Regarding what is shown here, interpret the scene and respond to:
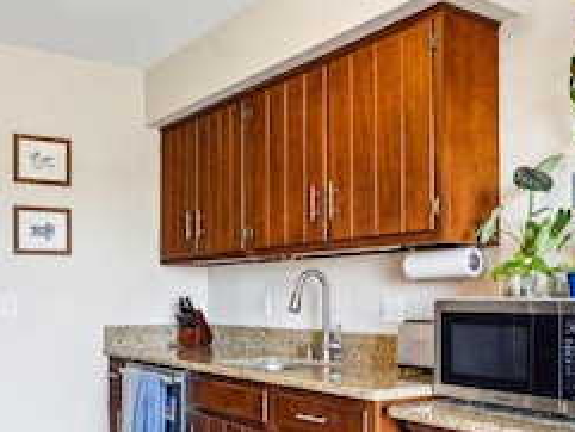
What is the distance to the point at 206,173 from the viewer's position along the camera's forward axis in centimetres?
375

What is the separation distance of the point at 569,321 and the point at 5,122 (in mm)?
2901

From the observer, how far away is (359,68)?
283cm

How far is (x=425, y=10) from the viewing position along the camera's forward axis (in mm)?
2568

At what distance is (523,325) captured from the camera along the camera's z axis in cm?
202

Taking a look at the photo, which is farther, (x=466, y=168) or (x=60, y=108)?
(x=60, y=108)

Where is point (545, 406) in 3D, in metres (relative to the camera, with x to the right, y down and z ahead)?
(0.68, 0.51, 1.90)

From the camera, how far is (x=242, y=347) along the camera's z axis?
12.7ft

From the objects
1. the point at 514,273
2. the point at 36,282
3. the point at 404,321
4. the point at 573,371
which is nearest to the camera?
the point at 573,371

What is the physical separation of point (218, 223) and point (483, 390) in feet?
6.02

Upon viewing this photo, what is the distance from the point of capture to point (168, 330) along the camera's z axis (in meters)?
4.12

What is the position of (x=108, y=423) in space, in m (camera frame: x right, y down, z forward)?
(-0.97, 1.13, 3.78)

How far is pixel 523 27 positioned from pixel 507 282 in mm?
922

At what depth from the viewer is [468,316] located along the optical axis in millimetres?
2195

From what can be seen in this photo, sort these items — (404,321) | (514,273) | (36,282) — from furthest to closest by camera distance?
(36,282), (404,321), (514,273)

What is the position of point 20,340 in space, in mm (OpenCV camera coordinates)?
(-1362, 639, 3591)

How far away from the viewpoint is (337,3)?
2.78 metres

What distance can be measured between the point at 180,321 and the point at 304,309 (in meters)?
0.90

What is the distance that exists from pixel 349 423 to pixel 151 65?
8.26ft

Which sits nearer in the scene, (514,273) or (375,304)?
(514,273)

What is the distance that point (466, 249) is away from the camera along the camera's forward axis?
2.55 meters

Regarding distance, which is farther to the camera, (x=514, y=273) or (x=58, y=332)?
(x=58, y=332)

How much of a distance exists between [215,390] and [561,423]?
4.89ft
